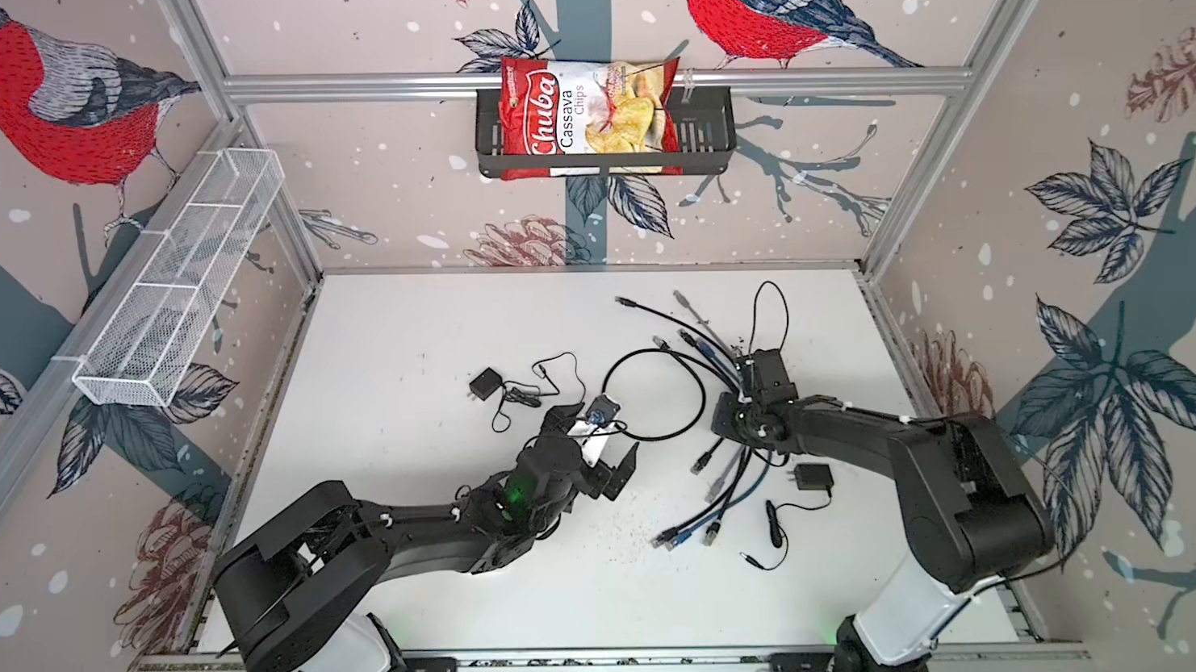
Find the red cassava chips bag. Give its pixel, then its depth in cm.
(548, 106), 90.9 cm
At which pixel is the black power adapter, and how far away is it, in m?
(485, 383), 1.040 m
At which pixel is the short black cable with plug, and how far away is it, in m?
(777, 534), 0.865 m
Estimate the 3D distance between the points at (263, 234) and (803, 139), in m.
1.037
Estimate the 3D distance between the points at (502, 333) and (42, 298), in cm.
66.8
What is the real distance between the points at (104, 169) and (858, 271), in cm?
133.6
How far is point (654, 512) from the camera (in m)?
0.903
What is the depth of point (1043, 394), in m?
0.837
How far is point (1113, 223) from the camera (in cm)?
71.8
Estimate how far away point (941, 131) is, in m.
1.028
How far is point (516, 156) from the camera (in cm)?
92.5
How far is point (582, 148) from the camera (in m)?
0.909
